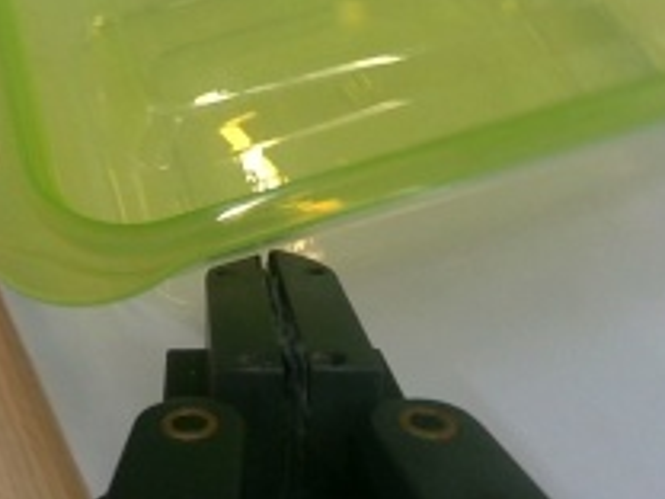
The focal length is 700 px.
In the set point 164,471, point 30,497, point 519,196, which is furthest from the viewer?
point 519,196

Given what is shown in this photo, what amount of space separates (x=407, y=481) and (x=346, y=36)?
143mm

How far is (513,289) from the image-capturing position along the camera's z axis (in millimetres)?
154

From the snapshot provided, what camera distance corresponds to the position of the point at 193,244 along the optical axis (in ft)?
0.44

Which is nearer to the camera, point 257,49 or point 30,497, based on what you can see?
point 30,497

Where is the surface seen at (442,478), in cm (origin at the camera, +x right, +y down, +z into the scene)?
(0.9, 2.0, 6.3)

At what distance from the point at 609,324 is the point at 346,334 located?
0.09 meters

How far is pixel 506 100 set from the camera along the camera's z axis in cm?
18.0

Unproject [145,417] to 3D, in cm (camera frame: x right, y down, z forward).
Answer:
(-1.9, 1.7, 6.9)

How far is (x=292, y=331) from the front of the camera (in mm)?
87

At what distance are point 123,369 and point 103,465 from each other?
21 millimetres

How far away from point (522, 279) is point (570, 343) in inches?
0.63

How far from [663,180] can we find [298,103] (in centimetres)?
8.5

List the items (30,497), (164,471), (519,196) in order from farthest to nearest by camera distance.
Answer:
(519,196), (30,497), (164,471)

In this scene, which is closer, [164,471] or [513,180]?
[164,471]

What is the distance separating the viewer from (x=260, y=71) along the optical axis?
0.18 meters

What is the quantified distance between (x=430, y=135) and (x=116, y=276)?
8.3 cm

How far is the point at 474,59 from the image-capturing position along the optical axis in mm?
185

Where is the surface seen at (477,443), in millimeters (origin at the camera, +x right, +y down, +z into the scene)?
(14, 19, 70)

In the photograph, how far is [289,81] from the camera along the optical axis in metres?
0.18

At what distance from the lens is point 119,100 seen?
17.0 cm

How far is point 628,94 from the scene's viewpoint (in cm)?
17.6
